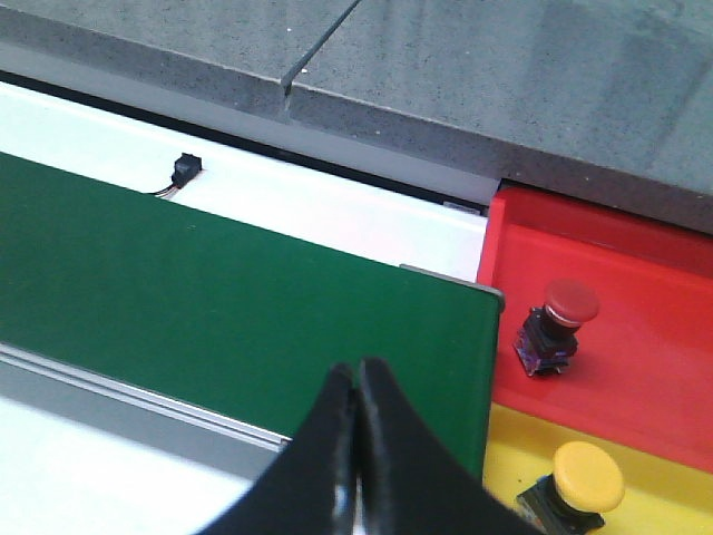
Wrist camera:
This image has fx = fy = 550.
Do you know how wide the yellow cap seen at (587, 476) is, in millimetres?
37 mm
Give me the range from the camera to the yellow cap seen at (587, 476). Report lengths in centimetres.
29.6 cm
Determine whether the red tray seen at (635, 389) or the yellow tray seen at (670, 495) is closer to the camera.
the yellow tray
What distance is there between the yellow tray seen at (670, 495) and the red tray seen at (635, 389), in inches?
3.3 in
